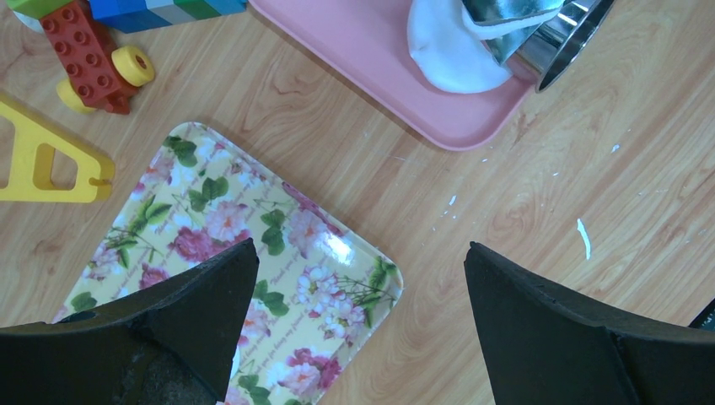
**Work out how far the dough located at (x=450, y=55) is from the camera's viewpoint.
(A) 40.6 cm
(B) 24.4 cm**
B

**How far back from the lens is the spot at (x=318, y=109)?
(A) 27.7 cm
(B) 48.6 cm**
A

**Taking depth into account, what's the distance between the dough located at (x=450, y=55) and the spot at (x=649, y=339)?
(A) 50.0 cm
(B) 22.5 cm
(C) 74.6 cm
(D) 33.5 cm**
B

**Looking at this photo, what's the depth of the spot at (x=631, y=132)?
(A) 75.6 cm
(B) 37.7 cm
(C) 53.4 cm
(D) 26.7 cm**
D

**Give me the range from the camera to the spot at (x=477, y=372).
(A) 43.7 cm
(B) 30.1 cm**
B

**depth from camera for the spot at (x=219, y=287)
(A) 10.9 cm
(B) 22.7 cm
(C) 47.2 cm**
A

